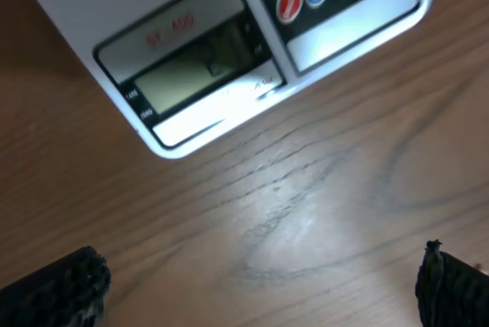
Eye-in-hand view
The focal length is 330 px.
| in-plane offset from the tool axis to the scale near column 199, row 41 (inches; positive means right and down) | (-1.1, -2.1) |
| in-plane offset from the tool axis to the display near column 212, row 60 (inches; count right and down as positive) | (-0.9, -1.7) |
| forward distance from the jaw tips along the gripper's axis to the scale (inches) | 3.1 |
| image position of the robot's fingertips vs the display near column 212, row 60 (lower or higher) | lower |
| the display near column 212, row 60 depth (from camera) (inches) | 5.8 |
